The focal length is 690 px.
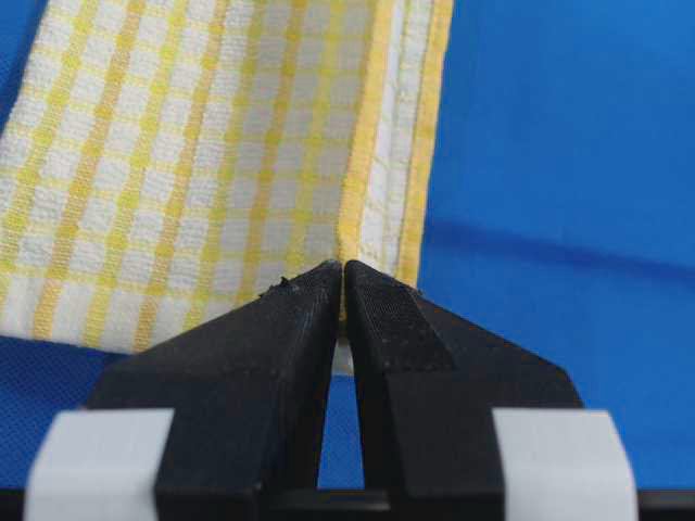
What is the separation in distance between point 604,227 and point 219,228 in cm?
14.9

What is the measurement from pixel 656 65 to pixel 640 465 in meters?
0.16

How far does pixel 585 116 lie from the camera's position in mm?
272

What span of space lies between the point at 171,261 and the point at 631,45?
0.704 feet

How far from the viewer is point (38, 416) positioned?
0.19 meters

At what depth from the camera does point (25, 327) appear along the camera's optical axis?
7.06 inches

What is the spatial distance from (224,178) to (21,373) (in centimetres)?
7.9

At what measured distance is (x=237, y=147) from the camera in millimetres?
209

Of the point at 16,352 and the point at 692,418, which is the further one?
the point at 692,418

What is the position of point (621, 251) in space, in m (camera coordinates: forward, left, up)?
(0.261, -0.108, 0.002)

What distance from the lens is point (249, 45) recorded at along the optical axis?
0.22m

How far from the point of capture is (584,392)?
0.24m

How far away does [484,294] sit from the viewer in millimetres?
240

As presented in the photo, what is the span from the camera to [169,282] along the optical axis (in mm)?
195

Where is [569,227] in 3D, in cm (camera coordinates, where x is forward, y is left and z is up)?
(25.7, -8.7, 1.1)

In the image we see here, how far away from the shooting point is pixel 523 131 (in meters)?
0.26

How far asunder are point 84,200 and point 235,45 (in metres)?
0.07

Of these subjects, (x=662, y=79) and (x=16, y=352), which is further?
(x=662, y=79)

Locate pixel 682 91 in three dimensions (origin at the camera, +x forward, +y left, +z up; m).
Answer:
(0.291, -0.147, 0.070)

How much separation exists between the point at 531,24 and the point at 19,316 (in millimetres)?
217

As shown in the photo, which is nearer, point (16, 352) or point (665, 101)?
point (16, 352)
